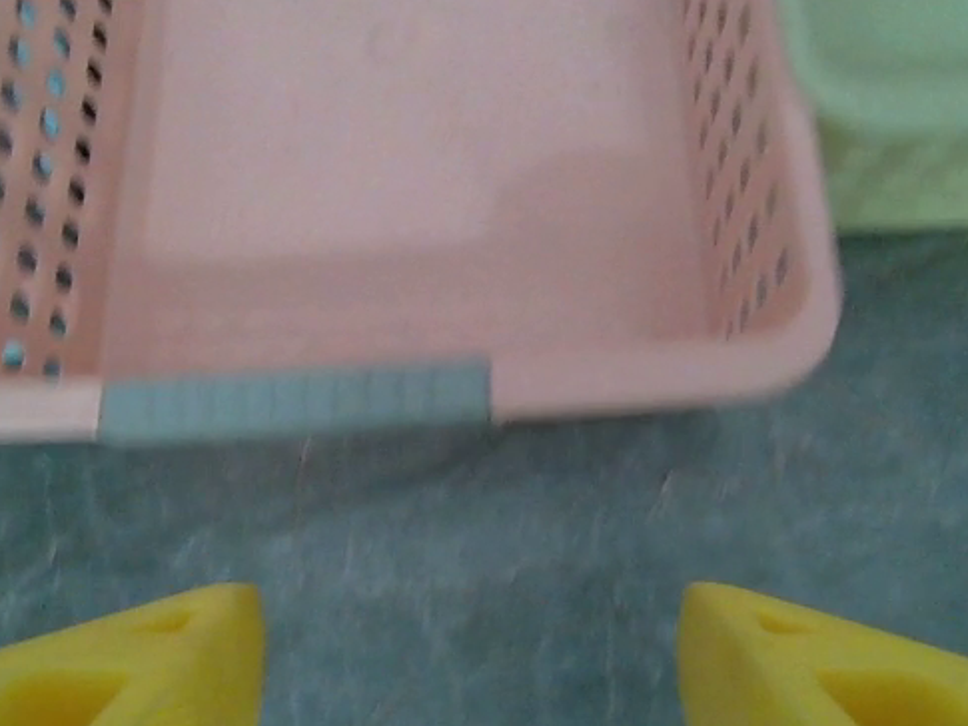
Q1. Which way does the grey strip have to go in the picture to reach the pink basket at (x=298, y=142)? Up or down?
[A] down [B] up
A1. B

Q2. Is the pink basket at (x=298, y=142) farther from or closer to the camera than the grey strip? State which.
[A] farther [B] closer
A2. A

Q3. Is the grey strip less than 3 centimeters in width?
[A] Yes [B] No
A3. A

